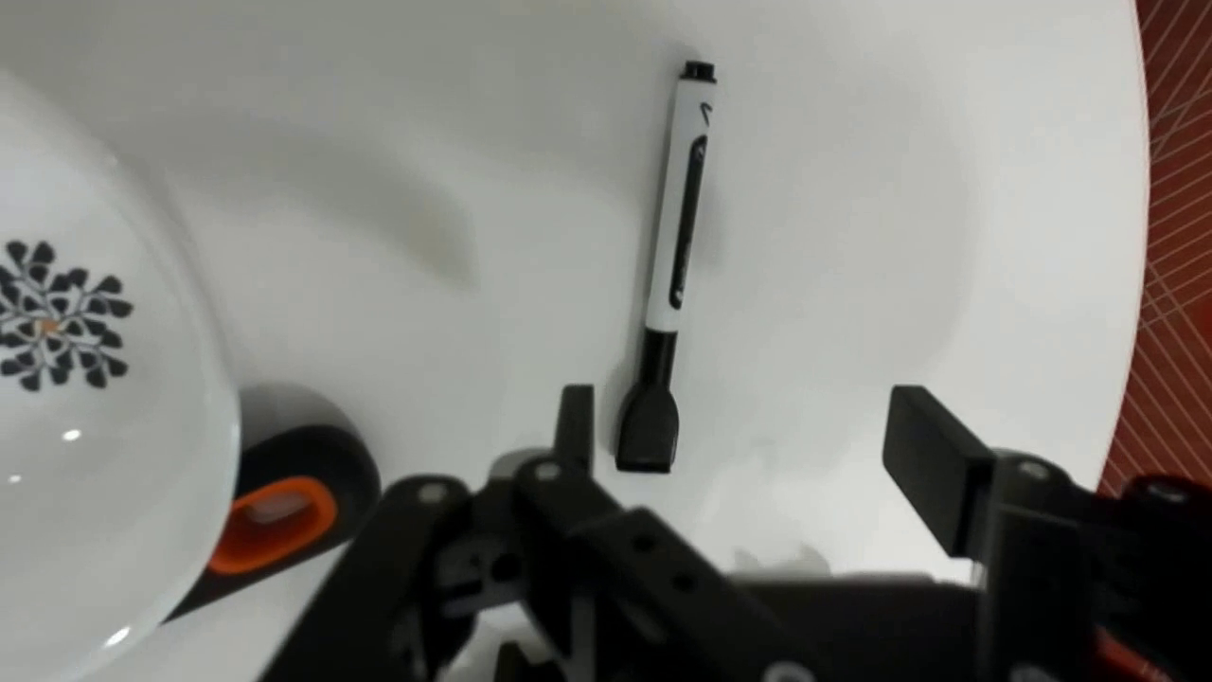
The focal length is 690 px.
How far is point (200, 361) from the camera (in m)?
0.20
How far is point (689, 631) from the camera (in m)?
0.07
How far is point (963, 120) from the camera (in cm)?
21.4
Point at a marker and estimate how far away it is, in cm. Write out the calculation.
Position in the image: (677, 212)
Edge pixels: (642, 471), (703, 61)
Size in pixels = sqrt((703 - 642)^2 + (471 - 61)^2) = 415 px
Actual size ≈ 12.7 cm
Distance from the camera = focal length * actual size / size in pixels = 690 * 12.7 / 415 = 21.1 cm
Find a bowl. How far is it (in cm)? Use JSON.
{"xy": [155, 456], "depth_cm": 19.5}
